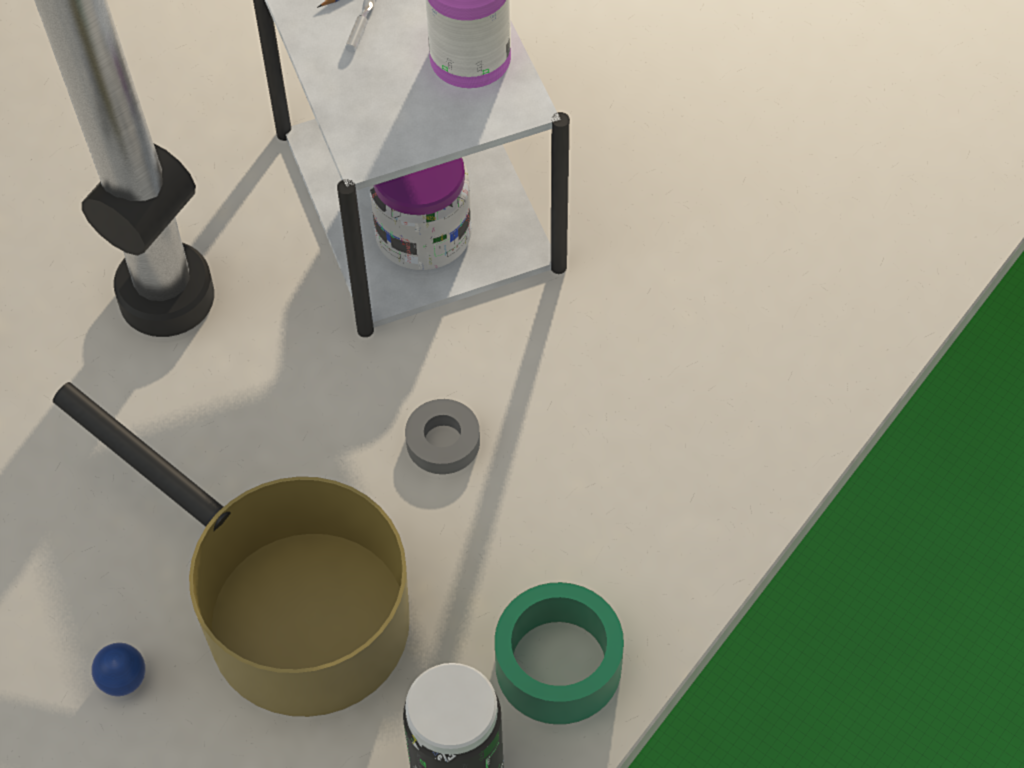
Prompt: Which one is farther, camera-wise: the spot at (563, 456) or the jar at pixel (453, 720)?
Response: The spot at (563, 456)

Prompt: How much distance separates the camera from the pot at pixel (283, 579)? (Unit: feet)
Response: 5.7 feet

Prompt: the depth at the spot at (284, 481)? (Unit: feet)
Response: 5.5 feet

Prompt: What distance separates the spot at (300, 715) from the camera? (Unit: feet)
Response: 5.5 feet

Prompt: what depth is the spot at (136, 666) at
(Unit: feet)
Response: 5.5 feet

